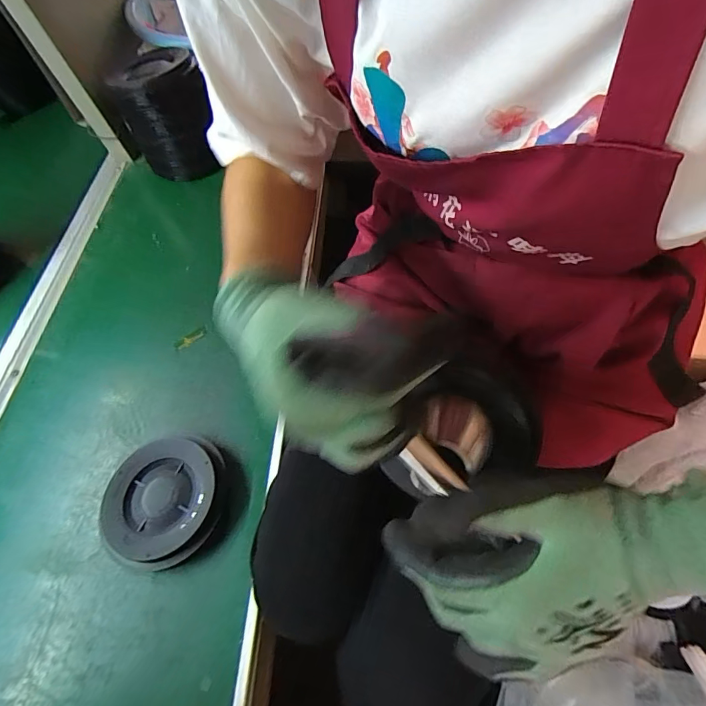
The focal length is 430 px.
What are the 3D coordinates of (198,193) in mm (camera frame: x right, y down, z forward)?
(-252, -268, 699)

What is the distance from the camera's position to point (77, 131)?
94.0 centimetres

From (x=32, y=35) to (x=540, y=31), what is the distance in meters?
0.679

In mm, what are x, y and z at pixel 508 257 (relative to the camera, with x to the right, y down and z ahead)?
(125, -78, 328)

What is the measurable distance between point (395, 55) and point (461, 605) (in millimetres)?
295

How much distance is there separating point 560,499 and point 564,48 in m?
0.207

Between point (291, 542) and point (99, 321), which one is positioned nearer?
point (291, 542)

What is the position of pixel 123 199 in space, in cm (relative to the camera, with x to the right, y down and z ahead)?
(-36.6, -25.2, 69.0)

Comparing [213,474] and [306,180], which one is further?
[213,474]

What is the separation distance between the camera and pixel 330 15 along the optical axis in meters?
0.221

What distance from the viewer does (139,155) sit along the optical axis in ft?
2.310

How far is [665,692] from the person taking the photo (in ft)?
1.412

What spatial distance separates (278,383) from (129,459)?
13.07 inches

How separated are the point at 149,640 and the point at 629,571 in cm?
41.2

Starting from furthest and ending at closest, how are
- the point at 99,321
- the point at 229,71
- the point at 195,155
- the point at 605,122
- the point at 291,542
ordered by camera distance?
1. the point at 195,155
2. the point at 99,321
3. the point at 291,542
4. the point at 229,71
5. the point at 605,122

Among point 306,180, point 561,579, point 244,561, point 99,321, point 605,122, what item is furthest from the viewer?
point 99,321

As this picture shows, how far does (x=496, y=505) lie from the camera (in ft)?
0.705

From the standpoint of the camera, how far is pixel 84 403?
0.539m

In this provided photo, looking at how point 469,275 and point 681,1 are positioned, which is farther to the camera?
point 469,275

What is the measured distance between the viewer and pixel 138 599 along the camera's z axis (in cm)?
44.1

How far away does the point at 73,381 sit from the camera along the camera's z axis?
0.559m

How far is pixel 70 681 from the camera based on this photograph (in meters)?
0.421

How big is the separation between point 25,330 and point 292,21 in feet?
1.792
